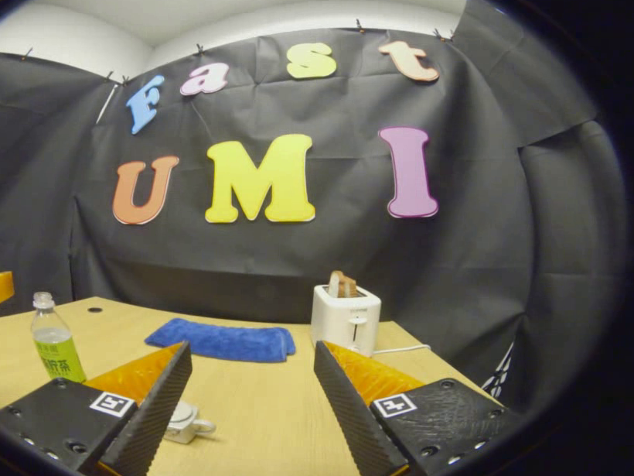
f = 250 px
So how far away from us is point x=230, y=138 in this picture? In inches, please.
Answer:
Point x=230, y=138 lies at roughly 29.5 in from the camera.
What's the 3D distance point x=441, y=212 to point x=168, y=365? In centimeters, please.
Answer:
The estimated distance from point x=168, y=365 to point x=441, y=212 is 72.2 cm.
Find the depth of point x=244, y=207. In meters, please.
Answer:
In camera coordinates, point x=244, y=207 has a depth of 0.718 m.
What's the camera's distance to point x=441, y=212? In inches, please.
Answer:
Point x=441, y=212 lies at roughly 25.6 in from the camera.
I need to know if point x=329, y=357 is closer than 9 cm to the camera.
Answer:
no
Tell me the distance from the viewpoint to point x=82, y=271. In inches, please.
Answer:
Point x=82, y=271 sits 27.4 in from the camera.
